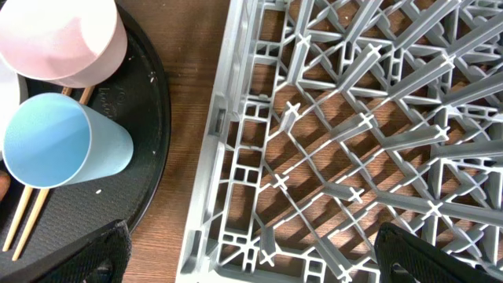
**Question:** Along the direction of approach, how far does the round black tray seen at column 149, row 118 lie ahead of the tips, in m? Answer in a sentence.
**Answer:** The forward offset of the round black tray seen at column 149, row 118 from the gripper's fingertips along the tool axis is 0.198 m.

**Question:** Tell me which way, left or right, the TCP should go for the dishwasher rack seen at column 292, row 110. Answer in a sentence.
**Answer:** To line up with the dishwasher rack seen at column 292, row 110, the gripper must shift right.

**Question:** What distance separates the dishwasher rack seen at column 292, row 110 from the camera, in m? Answer in a sentence.
**Answer:** From the viewpoint of this photo, the dishwasher rack seen at column 292, row 110 is 0.185 m away.

**Question:** By how much, and which way, is the round black tray seen at column 149, row 118 off to the side of the gripper, in m? Answer in a sentence.
**Answer:** The lateral shift required before the jaws line up with the round black tray seen at column 149, row 118 is 0.113 m left.

**Question:** The dishwasher rack seen at column 292, row 110: does the gripper go up or down in its camera picture to point straight at it? Answer in a sentence.
**Answer:** To point straight at the dishwasher rack seen at column 292, row 110, the robot's hand shifts in its camera picture up.

**Question:** How far must I push the gripper forward so the fingertips line up with the light-blue cup seen at column 64, row 149, in m? Answer in a sentence.
**Answer:** Measured along the approach axis, the fingertips are short of the light-blue cup seen at column 64, row 149 by 0.151 m.

**Question:** Is the light-blue cup seen at column 64, row 149 on the gripper's right or left side? Answer in a sentence.
**Answer:** For alignment with the light-blue cup seen at column 64, row 149, the direction of travel is left.

